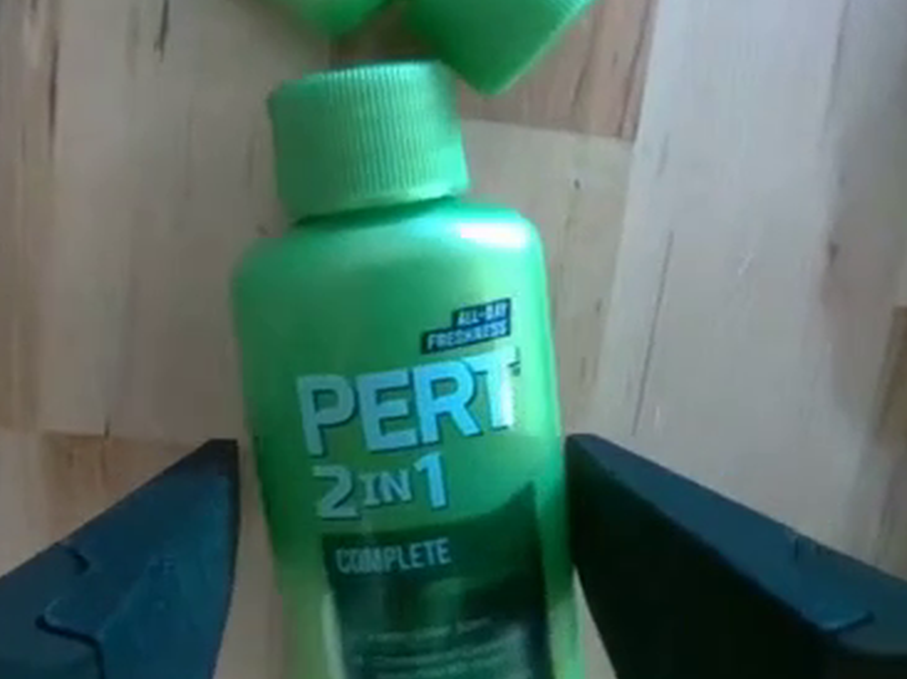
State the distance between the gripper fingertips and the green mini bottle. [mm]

26

